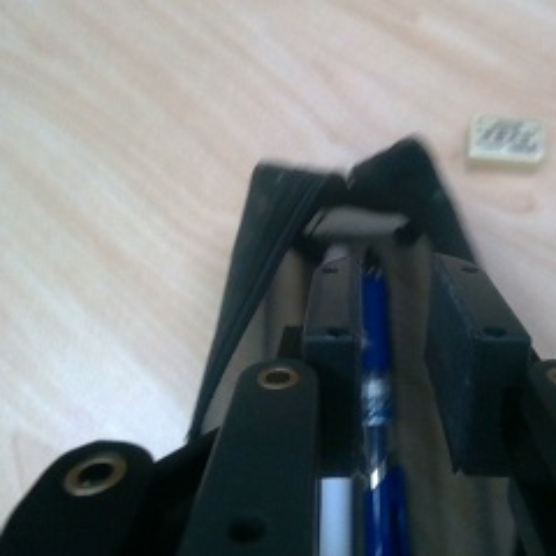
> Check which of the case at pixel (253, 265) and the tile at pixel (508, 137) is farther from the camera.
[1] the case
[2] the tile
2
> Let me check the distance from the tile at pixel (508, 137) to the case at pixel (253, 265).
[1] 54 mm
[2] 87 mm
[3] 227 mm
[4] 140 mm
4
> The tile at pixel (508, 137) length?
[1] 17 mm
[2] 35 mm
2
